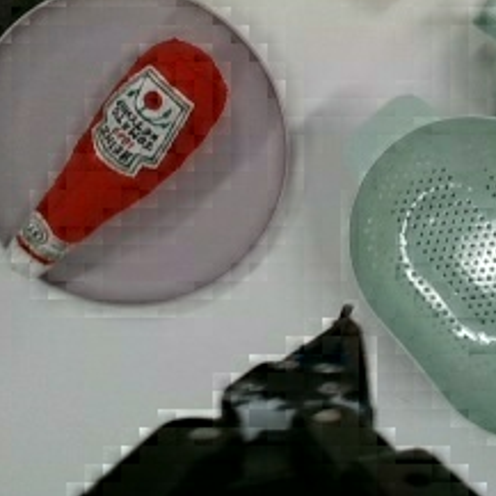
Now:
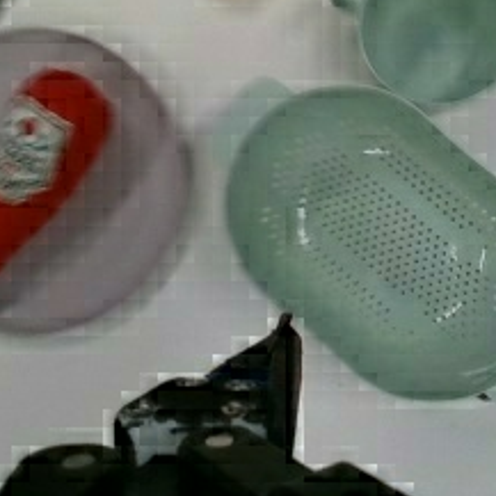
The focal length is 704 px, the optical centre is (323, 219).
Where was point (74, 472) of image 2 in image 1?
on the gripper
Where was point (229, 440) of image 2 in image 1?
on the gripper
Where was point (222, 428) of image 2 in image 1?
on the gripper
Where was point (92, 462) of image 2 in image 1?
on the gripper
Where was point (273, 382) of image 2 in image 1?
on the gripper
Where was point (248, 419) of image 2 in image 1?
on the gripper
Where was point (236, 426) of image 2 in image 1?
on the gripper
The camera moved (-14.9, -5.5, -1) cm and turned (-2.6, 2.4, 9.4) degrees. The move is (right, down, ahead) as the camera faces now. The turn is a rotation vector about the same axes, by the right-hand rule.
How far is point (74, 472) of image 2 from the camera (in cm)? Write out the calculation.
Same point in image 1: it moves with the camera, so can't triangulate
Estimated depth ~ 9.4 cm
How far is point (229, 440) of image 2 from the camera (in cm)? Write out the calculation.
Same point in image 1: it moves with the camera, so can't triangulate
Estimated depth ~ 10.2 cm
